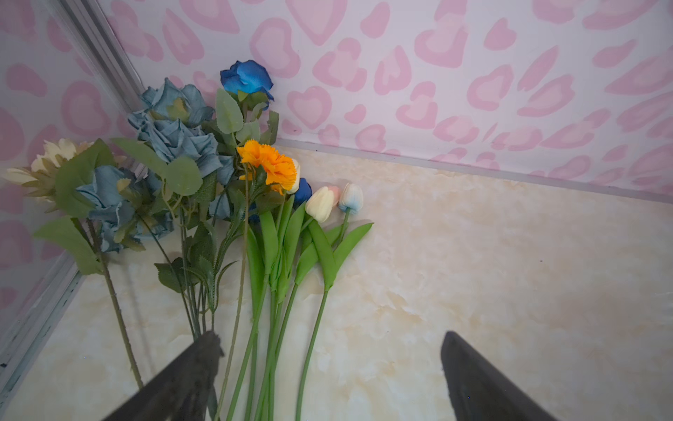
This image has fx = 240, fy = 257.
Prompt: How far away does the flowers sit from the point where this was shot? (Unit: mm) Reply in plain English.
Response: Maybe 269 mm.

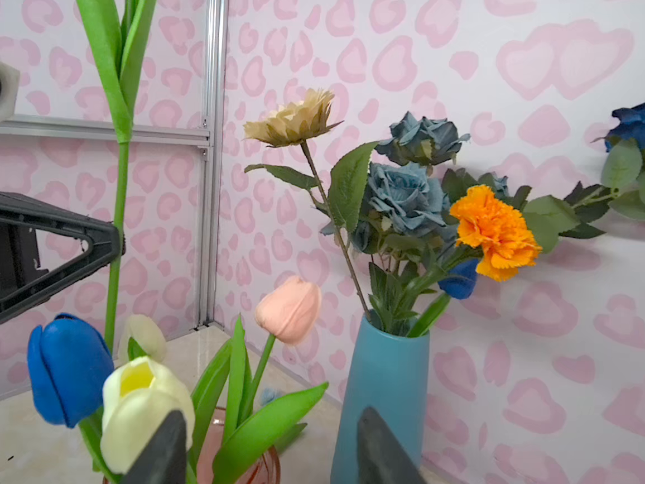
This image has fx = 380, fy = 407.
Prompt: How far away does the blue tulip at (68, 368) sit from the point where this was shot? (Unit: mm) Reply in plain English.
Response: Maybe 158 mm.

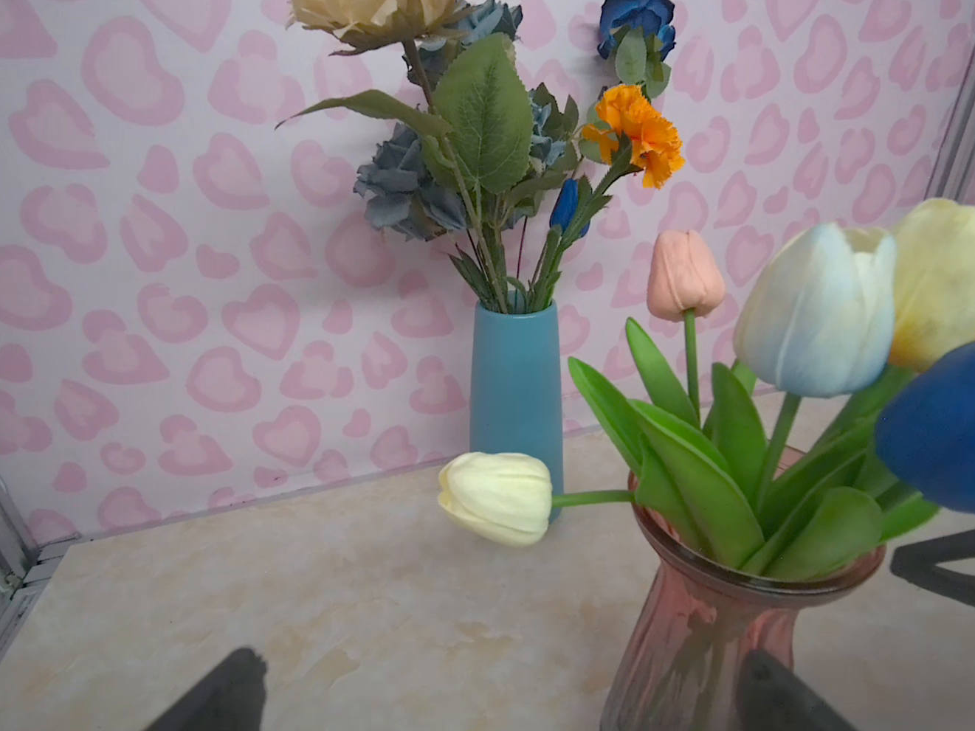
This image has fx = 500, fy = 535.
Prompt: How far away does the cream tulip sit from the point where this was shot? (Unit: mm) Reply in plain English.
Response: Maybe 218 mm.

